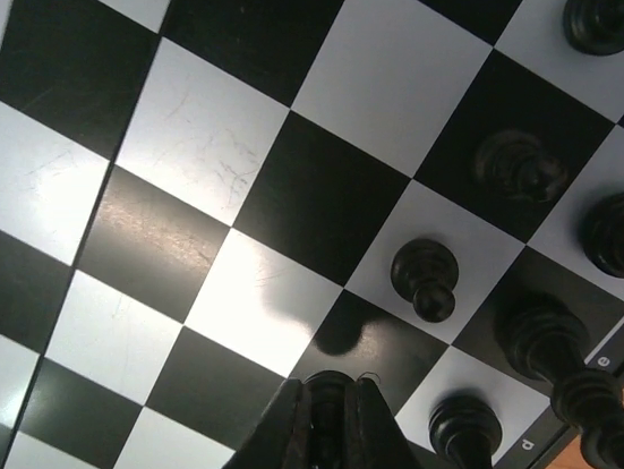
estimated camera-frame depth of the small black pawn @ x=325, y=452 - 83 millimeters
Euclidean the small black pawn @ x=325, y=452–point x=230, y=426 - 54 millimeters
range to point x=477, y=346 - 112 millimeters
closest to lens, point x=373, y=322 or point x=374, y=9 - point x=374, y=9
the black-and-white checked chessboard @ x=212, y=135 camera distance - 104 millimeters
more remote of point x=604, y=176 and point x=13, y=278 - point x=13, y=278
